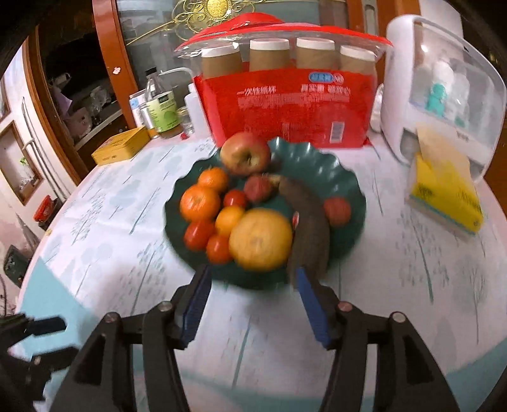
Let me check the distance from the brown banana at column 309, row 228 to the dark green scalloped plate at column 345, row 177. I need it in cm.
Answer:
12 centimetres
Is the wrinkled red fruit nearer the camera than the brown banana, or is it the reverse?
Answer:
The brown banana
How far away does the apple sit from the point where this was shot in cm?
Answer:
24 centimetres
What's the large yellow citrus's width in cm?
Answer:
5 centimetres
